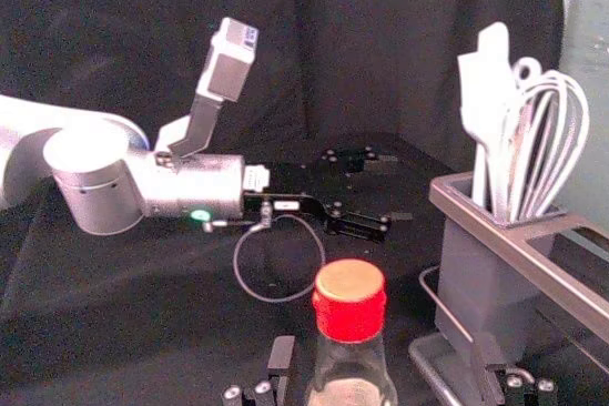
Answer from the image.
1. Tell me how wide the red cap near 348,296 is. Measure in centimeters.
roughly 3.0cm
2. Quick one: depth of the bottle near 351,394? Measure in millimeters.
roughly 191mm
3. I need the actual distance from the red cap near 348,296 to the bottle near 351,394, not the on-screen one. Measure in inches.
roughly 2.0in
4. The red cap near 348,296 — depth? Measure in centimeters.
roughly 17.2cm
